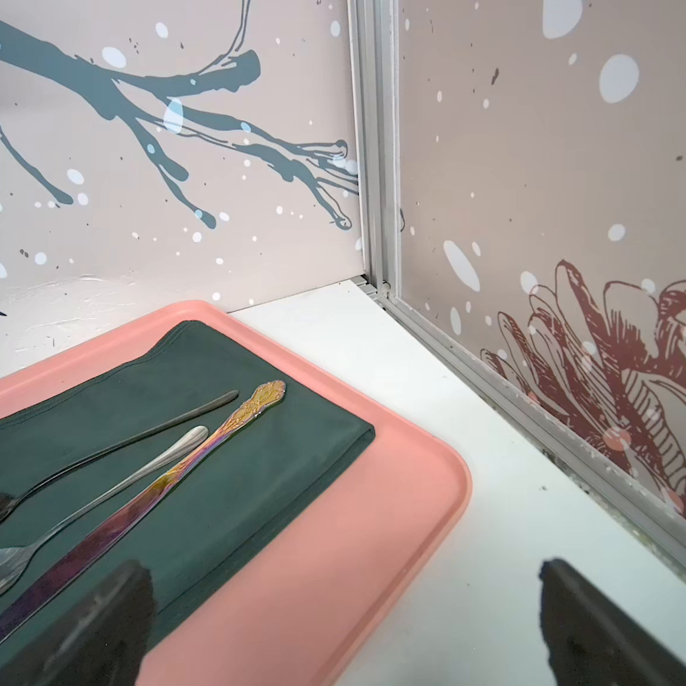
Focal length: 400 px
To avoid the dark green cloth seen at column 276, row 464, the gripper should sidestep right.
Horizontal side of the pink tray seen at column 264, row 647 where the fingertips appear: right
